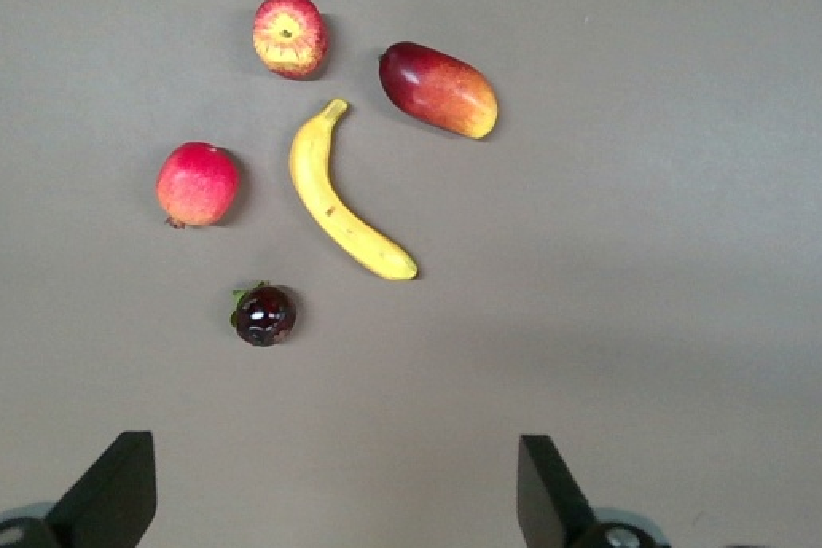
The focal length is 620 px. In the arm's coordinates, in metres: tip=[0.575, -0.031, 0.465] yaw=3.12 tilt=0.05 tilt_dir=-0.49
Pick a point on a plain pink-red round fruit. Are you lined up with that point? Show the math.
Plain pink-red round fruit: pixel (198, 179)
Where the gripper would land: (386, 267)
Offset right in the picture: about -0.171 m
Offset up in the picture: about 0.088 m
Picture right, in the arm's axes = (cos(yaw), sin(yaw)) = (cos(3.12), sin(3.12)) = (-1.000, 0.022)
Picture up, in the arm's axes = (-sin(yaw), cos(yaw)) = (-0.022, -1.000)
Move = offset right * picture right + offset up * picture up = -0.171 * (-1.000, 0.022) + 0.088 * (-0.022, -1.000) = (0.169, -0.092) m
Goal = tip + move = (0.575, -0.031) + (0.169, -0.092) = (0.744, -0.123) m
Length of the move = sqrt(0.169^2 + (-0.092)^2) = 0.192 m
Lined up (within 0.02 m)? 0.192 >= 0.02, so no
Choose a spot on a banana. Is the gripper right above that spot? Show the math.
Banana: pixel (360, 241)
Where the gripper would land: (386, 267)
Offset right in the picture: about -0.025 m
Offset up in the picture: about 0.026 m
Picture right, in the arm's axes = (cos(yaw), sin(yaw)) = (cos(3.12), sin(3.12)) = (-1.000, 0.022)
Picture up, in the arm's axes = (-sin(yaw), cos(yaw)) = (-0.022, -1.000)
Move = offset right * picture right + offset up * picture up = -0.025 * (-1.000, 0.022) + 0.026 * (-0.022, -1.000) = (0.024, -0.027) m
Goal = tip + move = (0.575, -0.031) + (0.024, -0.027) = (0.599, -0.058) m
Length of the move = sqrt(0.024^2 + (-0.027)^2) = 0.036 m
Lined up (within 0.02 m)? 0.036 >= 0.02, so no
